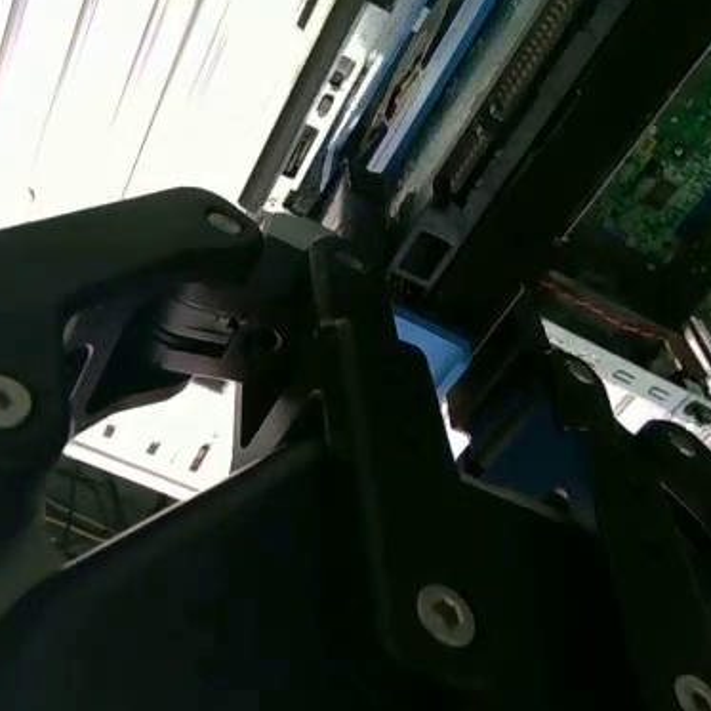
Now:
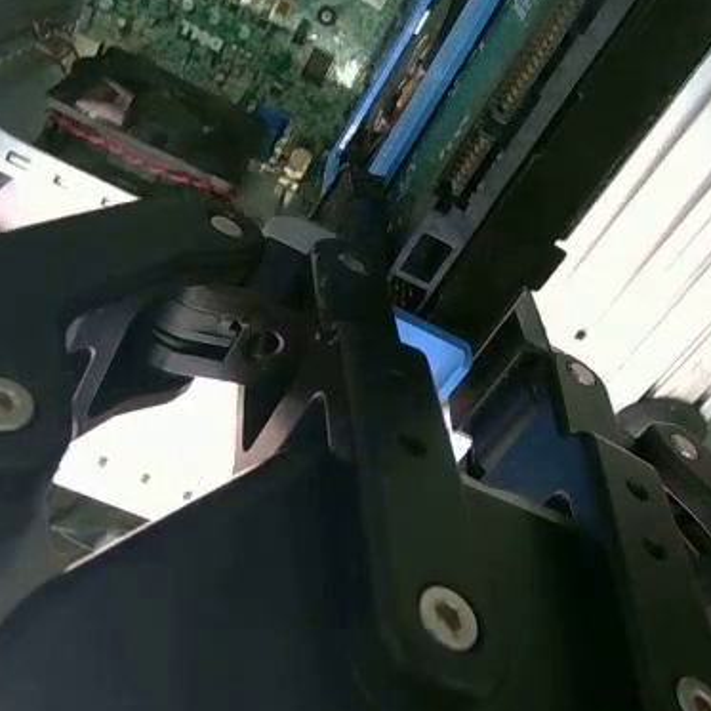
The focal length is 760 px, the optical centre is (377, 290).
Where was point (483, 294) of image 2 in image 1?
moved
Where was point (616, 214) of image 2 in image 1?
out of view
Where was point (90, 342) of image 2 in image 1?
on the gripper
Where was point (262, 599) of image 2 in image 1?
on the gripper
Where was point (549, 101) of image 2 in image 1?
moved
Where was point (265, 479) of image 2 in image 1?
on the gripper
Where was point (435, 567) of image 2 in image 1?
on the gripper
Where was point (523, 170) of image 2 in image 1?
moved
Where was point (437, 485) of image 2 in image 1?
on the gripper
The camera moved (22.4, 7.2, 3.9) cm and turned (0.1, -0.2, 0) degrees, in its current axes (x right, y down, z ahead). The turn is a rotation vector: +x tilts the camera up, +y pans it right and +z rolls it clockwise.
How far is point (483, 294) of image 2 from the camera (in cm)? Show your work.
Match in image 1: it moved, so can't triangulate
Depth by eye ~ 12.9 cm
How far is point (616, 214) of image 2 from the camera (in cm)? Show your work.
Match in image 1: out of view, so can't triangulate
Depth by eye ~ 52.0 cm
